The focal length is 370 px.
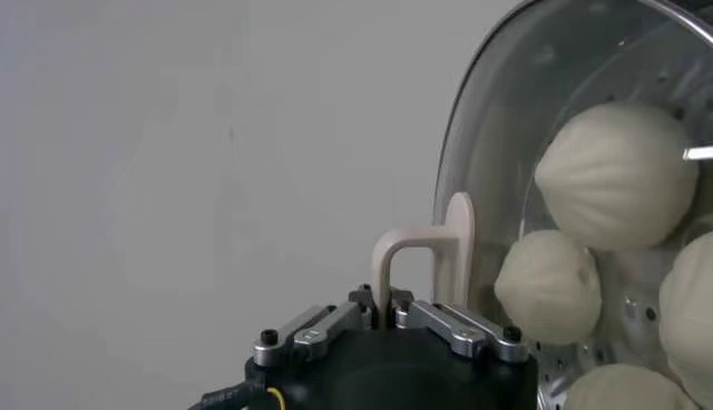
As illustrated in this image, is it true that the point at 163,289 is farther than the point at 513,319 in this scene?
Yes

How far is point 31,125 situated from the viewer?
1.630 ft

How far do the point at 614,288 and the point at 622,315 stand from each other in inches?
0.64

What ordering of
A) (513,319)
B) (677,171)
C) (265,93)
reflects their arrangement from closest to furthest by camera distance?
(677,171), (513,319), (265,93)

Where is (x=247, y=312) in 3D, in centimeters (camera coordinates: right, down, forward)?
(-14.8, 13.8, 50.0)

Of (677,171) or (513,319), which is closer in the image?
(677,171)

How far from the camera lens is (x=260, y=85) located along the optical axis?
1.607 feet

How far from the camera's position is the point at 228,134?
0.492 m

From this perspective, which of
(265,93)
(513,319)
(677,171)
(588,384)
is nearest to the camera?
(677,171)

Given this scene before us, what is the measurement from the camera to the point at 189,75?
493mm

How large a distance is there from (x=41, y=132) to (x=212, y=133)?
0.236m

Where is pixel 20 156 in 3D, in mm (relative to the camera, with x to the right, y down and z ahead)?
(-459, -74, 498)

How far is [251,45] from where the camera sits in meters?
0.487

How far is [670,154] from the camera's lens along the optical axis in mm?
160

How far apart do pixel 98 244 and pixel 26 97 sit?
222mm

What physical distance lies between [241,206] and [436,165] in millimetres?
270

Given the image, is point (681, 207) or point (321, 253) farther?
point (321, 253)

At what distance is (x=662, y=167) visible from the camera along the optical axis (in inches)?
6.26

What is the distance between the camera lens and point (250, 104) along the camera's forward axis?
0.491 metres

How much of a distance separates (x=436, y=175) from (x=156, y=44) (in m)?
0.418

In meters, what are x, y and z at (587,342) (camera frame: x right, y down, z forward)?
(0.151, 0.086, 0.238)

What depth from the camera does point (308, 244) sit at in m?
0.500

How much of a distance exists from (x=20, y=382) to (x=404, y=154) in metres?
0.617
